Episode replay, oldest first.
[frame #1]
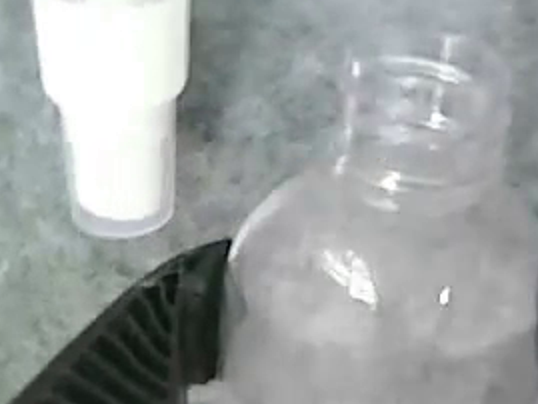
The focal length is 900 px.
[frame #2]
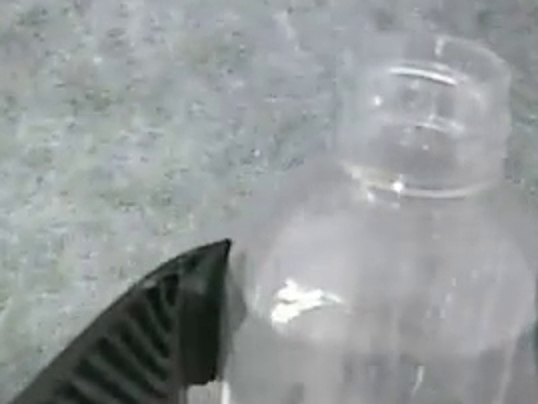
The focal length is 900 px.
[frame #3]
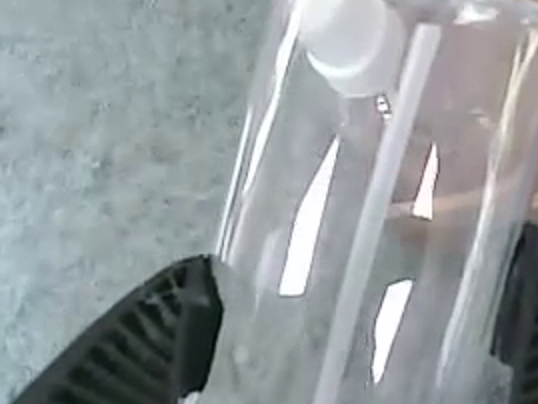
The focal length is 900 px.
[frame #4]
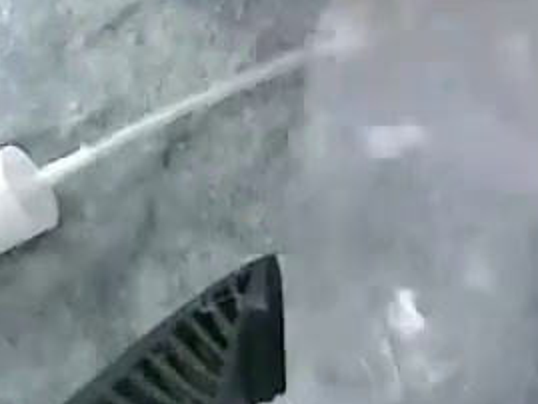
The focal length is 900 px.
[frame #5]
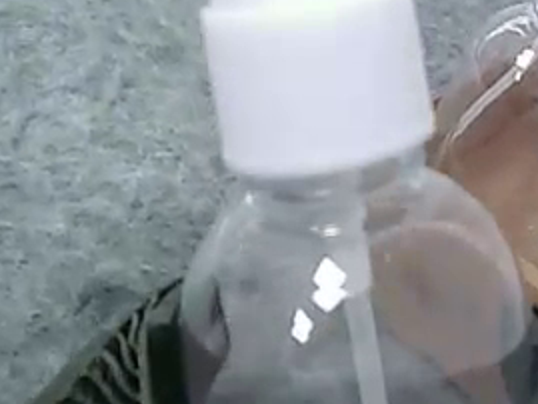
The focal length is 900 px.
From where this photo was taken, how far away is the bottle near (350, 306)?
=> 111 millimeters
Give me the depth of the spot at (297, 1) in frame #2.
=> 212 millimeters
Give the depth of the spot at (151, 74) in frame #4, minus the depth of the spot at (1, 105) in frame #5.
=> -37 millimeters
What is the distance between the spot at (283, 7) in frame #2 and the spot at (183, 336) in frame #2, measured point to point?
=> 114 millimeters
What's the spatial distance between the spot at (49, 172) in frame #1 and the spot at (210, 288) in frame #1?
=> 56 millimeters
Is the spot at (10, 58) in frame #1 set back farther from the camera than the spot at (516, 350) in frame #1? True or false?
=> true
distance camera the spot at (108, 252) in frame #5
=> 259 millimeters
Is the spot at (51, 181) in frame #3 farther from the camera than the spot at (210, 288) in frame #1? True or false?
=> true
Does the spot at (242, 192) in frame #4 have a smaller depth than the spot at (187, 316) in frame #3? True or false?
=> false
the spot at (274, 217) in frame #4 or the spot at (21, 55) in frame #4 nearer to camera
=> the spot at (274, 217) in frame #4
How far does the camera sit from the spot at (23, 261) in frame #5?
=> 253 millimeters
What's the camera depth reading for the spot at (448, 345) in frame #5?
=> 114 millimeters
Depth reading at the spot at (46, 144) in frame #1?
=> 168 millimeters
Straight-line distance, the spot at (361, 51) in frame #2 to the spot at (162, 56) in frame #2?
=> 47 millimeters
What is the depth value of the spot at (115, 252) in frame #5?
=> 259 millimeters
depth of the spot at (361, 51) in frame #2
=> 210 millimeters
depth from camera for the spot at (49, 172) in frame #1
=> 171 millimeters
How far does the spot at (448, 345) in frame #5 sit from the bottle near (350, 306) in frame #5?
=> 14 millimeters
